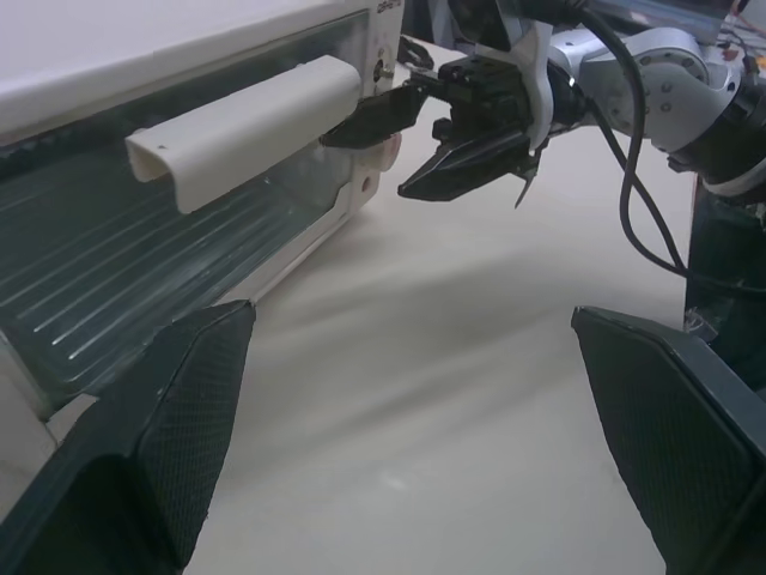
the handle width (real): 0.032 m
